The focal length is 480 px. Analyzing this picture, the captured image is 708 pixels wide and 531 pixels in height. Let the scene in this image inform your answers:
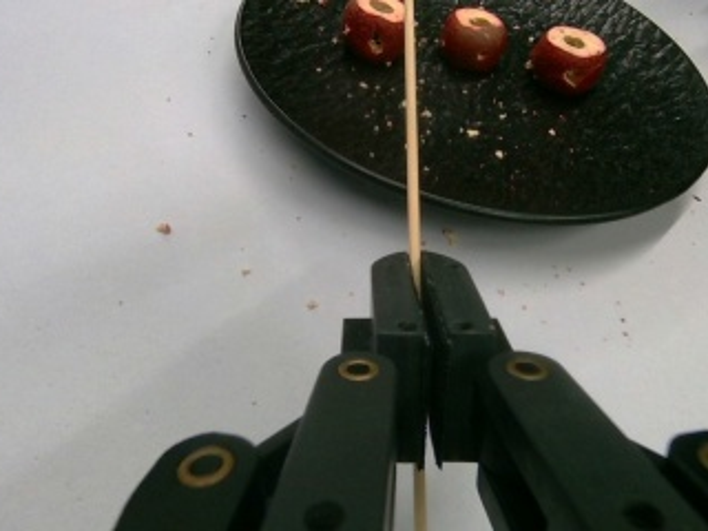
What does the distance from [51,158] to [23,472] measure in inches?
4.31

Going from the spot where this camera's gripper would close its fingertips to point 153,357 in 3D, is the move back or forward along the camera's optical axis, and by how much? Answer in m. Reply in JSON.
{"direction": "forward", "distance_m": 0.021}

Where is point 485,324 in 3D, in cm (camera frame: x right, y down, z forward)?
(2.1, 0.9, 7.6)

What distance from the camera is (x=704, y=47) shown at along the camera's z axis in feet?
0.918

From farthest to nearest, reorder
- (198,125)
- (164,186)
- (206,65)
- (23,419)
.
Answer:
1. (206,65)
2. (198,125)
3. (164,186)
4. (23,419)

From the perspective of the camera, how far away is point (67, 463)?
117mm

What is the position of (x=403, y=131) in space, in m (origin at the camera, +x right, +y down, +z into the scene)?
(0.019, -0.051, 0.183)

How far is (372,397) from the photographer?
6.5 cm

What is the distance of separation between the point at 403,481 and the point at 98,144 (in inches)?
6.22

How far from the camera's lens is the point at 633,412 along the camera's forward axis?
139 mm

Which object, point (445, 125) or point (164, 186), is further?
point (445, 125)

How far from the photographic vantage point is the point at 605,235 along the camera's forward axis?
18.0 centimetres

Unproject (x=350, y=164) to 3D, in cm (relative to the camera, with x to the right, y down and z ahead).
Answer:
(-0.1, -3.2, 15.3)

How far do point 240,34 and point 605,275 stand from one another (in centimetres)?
16.5

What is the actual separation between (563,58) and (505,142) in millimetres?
50

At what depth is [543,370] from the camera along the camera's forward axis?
68 mm

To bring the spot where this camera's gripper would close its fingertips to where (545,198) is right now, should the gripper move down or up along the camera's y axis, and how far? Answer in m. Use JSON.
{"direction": "up", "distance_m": 0.030}

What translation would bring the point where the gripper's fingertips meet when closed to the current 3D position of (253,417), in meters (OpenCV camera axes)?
(-0.039, 0.033, 0.015)

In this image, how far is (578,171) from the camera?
17.9cm

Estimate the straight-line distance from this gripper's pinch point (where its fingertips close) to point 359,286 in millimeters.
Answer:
43

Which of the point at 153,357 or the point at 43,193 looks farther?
the point at 43,193

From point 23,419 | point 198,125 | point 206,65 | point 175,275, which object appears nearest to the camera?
point 23,419

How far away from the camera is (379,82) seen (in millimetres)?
204

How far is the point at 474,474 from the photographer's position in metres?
0.123

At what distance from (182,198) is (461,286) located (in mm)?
117

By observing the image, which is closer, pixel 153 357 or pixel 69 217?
pixel 153 357

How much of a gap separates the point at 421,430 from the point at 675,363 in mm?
117
